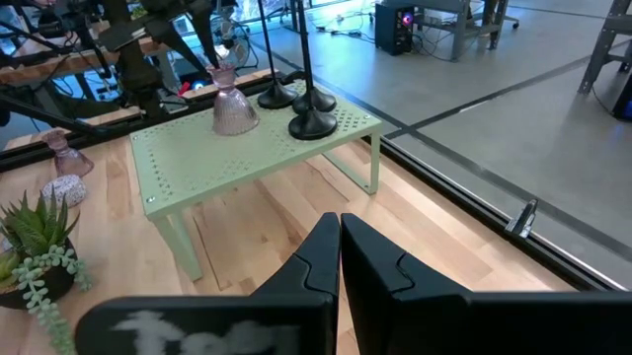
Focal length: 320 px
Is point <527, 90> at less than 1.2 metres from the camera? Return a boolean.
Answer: False
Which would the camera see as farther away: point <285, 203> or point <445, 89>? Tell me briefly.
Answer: That would be point <445, 89>.
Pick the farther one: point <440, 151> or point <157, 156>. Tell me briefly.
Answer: Farther: point <440, 151>
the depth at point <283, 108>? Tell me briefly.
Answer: I'd say 0.51 metres.
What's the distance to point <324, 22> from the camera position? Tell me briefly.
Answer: Close to 4.37 metres.
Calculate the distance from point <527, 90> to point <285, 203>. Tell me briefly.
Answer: About 2.78 metres apart.
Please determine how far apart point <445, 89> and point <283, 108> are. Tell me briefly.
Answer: Looks like 2.54 metres.
